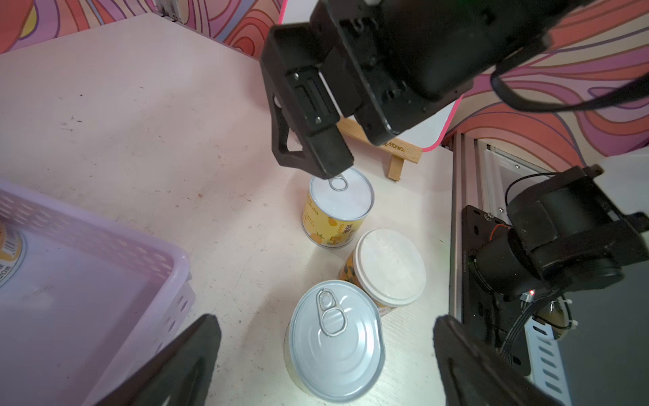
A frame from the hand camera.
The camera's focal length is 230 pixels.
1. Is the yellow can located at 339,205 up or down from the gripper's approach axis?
Move the gripper down.
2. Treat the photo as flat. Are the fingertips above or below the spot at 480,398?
In the photo, the fingertips are above the spot at 480,398.
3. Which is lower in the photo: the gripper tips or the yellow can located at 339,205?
The gripper tips are lower in the photo.
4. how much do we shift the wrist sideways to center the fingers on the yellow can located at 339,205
Something like 1.4 cm to the right.
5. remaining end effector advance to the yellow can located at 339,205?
Approximately 14.6 cm.
